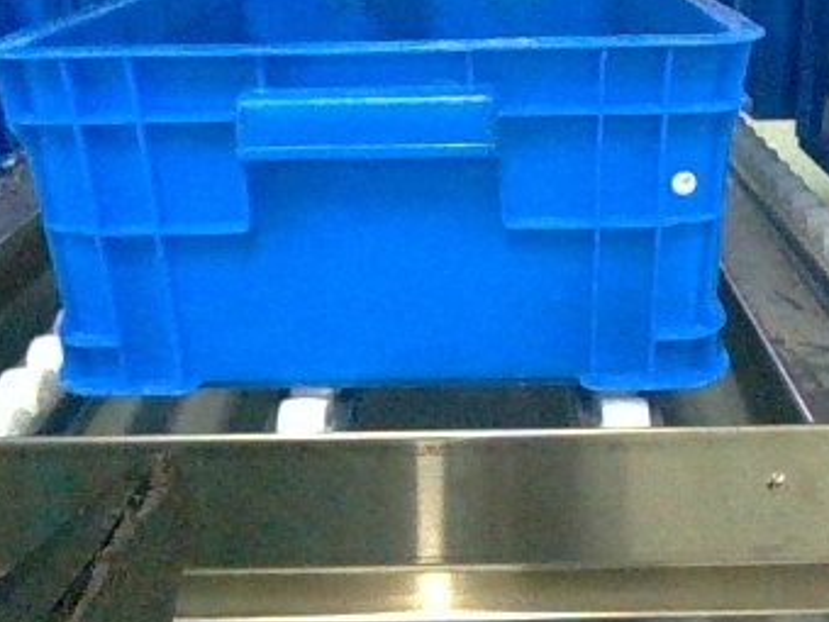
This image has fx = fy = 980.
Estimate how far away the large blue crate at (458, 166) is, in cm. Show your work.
Real span ≈ 29.1 cm
Opposite edges: (33, 168), (725, 165)
Span in the image = sqrt((725 - 33)^2 + (168 - 165)^2) = 692 px
Distance from the camera = focal length * real span / span in the image = 980 * 29.1 / 692 = 41.2 cm
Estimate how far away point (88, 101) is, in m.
0.40
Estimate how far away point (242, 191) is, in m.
0.41
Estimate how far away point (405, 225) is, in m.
0.42
